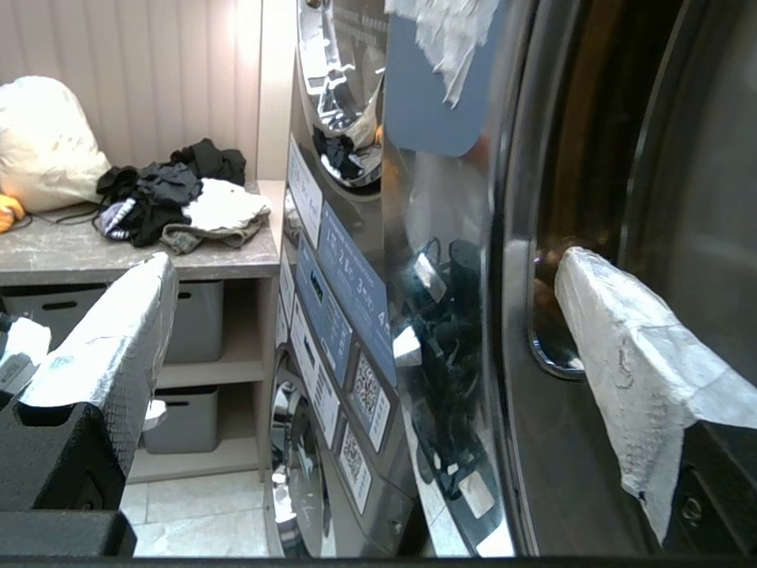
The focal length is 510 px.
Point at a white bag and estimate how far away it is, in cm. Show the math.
Pixel: (49, 160)
Edge pixels: (18, 78), (65, 206)
Span in pixels = √((65 - 18)² + (206 - 78)²) = 136 px
Real span ≈ 32.6 cm
Depth = focal length · real span / span in pixels = 510 · 32.6 / 136 = 122.2 cm
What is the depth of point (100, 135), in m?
1.436
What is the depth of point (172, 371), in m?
1.411
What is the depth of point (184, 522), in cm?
154.3
